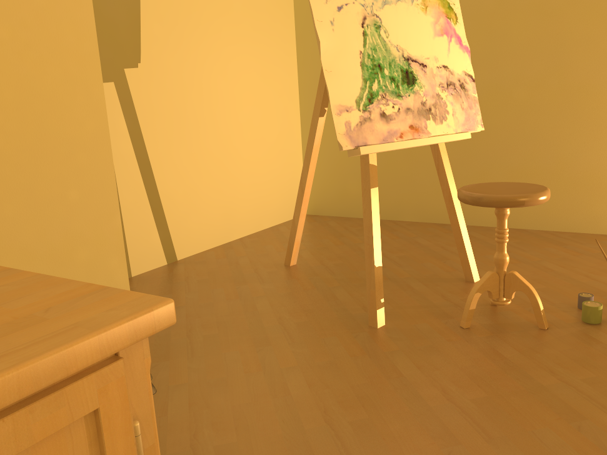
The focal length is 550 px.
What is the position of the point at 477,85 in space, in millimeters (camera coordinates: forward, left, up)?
(3744, -1183, 965)

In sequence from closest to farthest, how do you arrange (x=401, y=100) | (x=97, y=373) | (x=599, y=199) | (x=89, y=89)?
(x=97, y=373), (x=89, y=89), (x=401, y=100), (x=599, y=199)

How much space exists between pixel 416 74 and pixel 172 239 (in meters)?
1.81

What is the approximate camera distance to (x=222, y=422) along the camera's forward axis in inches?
65.4

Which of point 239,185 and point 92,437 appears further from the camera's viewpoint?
point 239,185

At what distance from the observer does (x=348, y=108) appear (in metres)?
2.16

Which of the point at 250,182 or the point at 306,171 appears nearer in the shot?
the point at 306,171

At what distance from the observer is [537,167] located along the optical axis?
3650 millimetres

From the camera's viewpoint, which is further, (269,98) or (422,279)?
(269,98)

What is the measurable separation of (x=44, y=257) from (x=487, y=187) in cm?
171

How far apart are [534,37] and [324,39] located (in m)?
2.03

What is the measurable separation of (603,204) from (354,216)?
1.79 metres

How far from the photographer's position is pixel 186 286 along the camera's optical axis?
2972 millimetres

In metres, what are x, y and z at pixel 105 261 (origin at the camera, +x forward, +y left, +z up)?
(1.36, 0.48, -0.08)

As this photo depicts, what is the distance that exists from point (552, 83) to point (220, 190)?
2270 mm

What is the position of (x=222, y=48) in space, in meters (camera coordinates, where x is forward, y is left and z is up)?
(3.72, 0.54, 1.20)

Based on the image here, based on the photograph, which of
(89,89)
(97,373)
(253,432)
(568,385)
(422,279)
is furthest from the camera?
(422,279)

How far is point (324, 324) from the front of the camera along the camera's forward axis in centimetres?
235

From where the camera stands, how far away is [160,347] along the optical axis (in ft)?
7.28

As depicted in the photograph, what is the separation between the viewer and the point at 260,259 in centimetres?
342

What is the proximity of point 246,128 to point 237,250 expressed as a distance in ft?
3.04

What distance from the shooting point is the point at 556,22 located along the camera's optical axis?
3411 millimetres

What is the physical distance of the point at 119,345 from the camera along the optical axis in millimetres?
534
